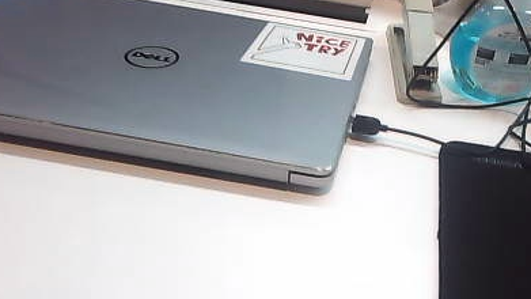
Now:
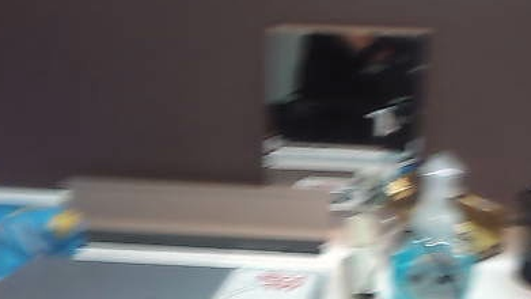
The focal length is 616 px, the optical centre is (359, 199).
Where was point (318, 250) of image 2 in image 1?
[363, 16]
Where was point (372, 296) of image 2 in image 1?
[432, 71]
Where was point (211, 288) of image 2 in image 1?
[243, 41]
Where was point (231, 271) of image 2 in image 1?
[265, 24]
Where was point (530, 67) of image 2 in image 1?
out of view
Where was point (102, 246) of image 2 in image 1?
out of view
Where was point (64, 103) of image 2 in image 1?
out of view
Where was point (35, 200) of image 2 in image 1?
out of view
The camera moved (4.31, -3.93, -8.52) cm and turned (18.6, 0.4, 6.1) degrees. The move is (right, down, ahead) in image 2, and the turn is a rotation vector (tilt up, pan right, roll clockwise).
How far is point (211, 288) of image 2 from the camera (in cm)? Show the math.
Same point in image 1: (243, 41)
Lens distortion: small
With the camera's turn undone = (243, 41) rotated by (-18.6, -0.4, -6.1) degrees = (236, 257)
Disparity in y = 257 − 288 = -31 px
Pixels from centre = 257 − 199 = 58 px
Depth = (focal length × move down − pixels from centre × move ahead) ÷ disparity = (616 × (-3.93) − 58 × (-8.52)) ÷ (-31) = (-2420.88 − (-494.16)) ÷ (-31) = -1926.72 ÷ (-31) = 62.2 cm
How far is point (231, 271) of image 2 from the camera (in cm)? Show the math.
Same point in image 1: (265, 24)
Lens distortion: small
With the camera's turn undone = (265, 24) rotated by (-18.6, -0.4, -6.1) degrees = (257, 239)
Disparity in y = 239 − 271 = -32 px
Pixels from centre = 239 − 199 = 40 px
Depth = (focal length × move down − pixels from centre × move ahead) ÷ disparity = (616 × (-3.93) − 40 × (-8.52)) ÷ (-32) = (-2420.88 − (-340.8)) ÷ (-32) = -2080.08 ÷ (-32) = 65.0 cm
